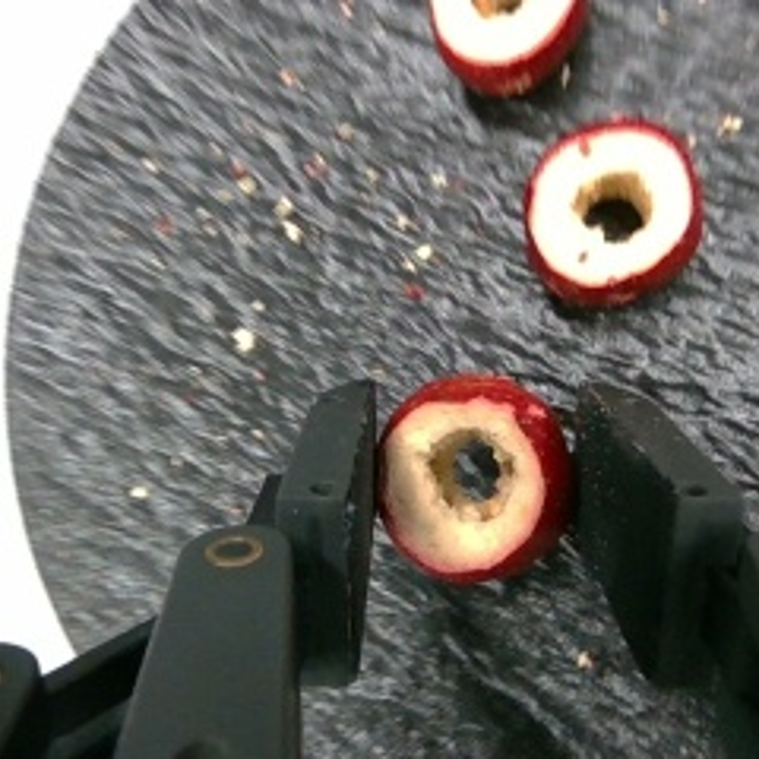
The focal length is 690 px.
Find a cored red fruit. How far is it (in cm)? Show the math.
Pixel: (504, 39)
Edges: (441, 49), (570, 49)
Apparent size = 570 − 441 = 129 px
Physical size ≈ 2.3 cm
Depth = focal length × physical size ÷ apparent size = 690 × 2.3 ÷ 129 = 12.3 cm
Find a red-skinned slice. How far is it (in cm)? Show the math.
Pixel: (466, 532)
Edges: (475, 374), (475, 580)
Apparent size = 580 − 374 = 206 px
Physical size ≈ 2.8 cm
Depth = focal length × physical size ÷ apparent size = 690 × 2.8 ÷ 206 = 9.4 cm
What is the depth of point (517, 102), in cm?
13.6
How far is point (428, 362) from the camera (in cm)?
13.7
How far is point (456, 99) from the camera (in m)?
0.139
